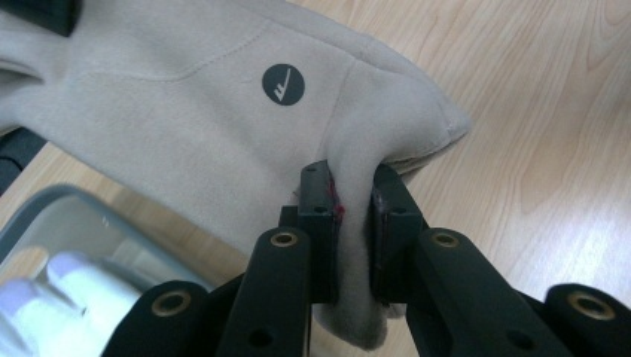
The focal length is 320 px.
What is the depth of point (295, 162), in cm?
12.9
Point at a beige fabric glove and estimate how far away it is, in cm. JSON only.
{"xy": [200, 94], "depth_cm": 12.9}
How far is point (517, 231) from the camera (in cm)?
21.3
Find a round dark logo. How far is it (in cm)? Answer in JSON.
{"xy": [283, 81], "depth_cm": 13.2}
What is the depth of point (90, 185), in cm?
33.7
